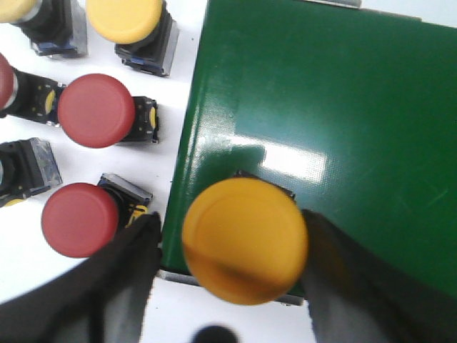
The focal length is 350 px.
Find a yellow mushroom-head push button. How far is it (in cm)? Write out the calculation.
Position in the image: (244, 239)
Edge pixels: (244, 177), (244, 304)
Size in pixels = 304 - 177 = 127 px
True size ~ 3.8 cm
Depth = focal length * true size / size in pixels = 350 * 3.8 / 127 = 10.5 cm
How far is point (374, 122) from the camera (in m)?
0.18
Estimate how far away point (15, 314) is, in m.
0.06
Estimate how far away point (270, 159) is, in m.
0.18
